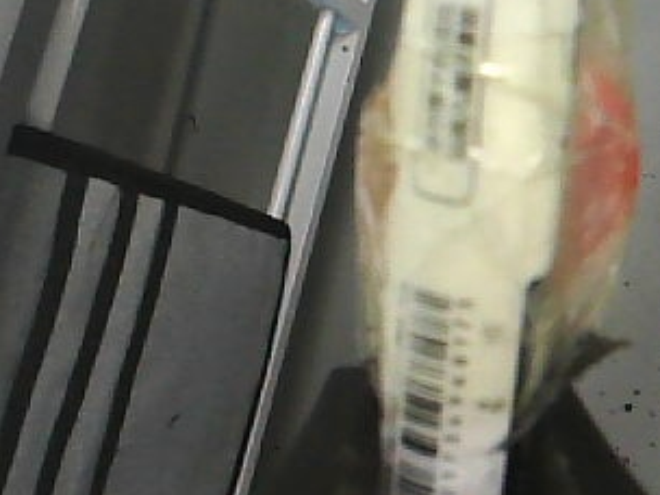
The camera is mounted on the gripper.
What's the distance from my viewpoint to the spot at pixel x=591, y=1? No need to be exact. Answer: about 9 centimeters
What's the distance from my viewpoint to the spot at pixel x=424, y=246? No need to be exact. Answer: about 9 centimeters
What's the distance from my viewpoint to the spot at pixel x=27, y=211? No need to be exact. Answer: about 41 centimeters
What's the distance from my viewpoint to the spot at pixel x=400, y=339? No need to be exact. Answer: about 10 centimeters
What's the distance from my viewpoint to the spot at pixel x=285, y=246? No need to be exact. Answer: about 66 centimeters
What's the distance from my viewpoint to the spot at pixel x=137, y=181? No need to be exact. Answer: about 47 centimeters
